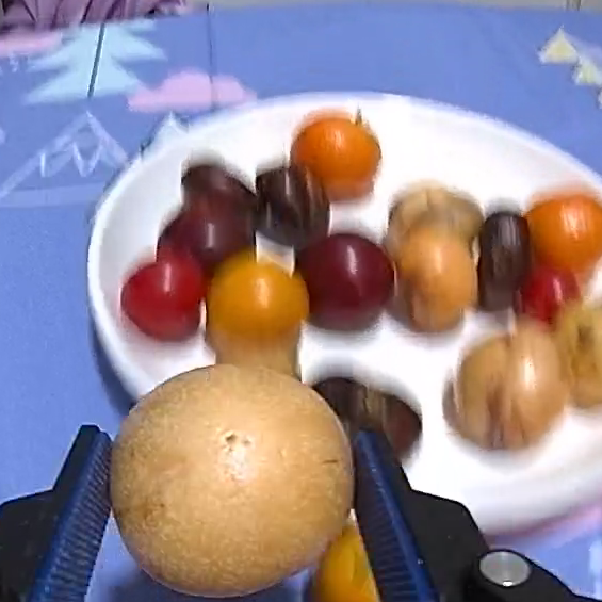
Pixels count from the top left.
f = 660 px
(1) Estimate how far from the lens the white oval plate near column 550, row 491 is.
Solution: About 17.1 centimeters
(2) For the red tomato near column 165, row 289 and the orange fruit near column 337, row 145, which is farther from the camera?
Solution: The orange fruit
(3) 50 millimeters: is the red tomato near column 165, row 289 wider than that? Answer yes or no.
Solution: No
